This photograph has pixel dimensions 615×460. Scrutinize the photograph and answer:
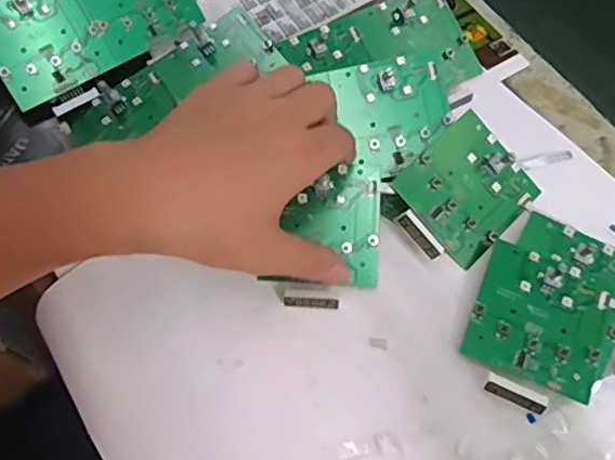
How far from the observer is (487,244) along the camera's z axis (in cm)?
40.2

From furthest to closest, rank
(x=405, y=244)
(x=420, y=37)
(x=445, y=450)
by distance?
(x=420, y=37), (x=405, y=244), (x=445, y=450)

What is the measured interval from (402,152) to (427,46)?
9.6cm

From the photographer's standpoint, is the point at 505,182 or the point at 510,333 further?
the point at 505,182

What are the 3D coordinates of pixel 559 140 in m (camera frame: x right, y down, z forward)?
(0.180, -0.065, 0.440)

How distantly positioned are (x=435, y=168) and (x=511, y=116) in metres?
0.090

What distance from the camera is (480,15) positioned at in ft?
1.591

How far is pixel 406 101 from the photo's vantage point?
413mm

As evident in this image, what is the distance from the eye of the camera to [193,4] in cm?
45.5

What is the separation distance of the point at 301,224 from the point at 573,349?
6.99 inches

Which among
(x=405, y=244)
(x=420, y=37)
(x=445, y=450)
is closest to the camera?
(x=445, y=450)

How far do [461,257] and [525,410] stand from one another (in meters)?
0.097

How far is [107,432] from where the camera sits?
35.5cm

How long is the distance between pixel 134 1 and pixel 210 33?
64 mm

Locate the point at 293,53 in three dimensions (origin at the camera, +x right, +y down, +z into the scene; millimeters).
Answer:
(-9, -124, 423)

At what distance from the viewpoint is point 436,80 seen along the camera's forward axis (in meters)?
0.412

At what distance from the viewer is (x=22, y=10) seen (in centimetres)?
40.8

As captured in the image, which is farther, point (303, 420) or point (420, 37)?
point (420, 37)

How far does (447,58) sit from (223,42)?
0.166 m

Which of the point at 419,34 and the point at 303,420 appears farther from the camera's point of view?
the point at 419,34

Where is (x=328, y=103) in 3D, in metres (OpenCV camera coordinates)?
(0.013, -0.076, 0.362)

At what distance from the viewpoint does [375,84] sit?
1.351 feet

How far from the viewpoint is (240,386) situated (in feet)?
1.179
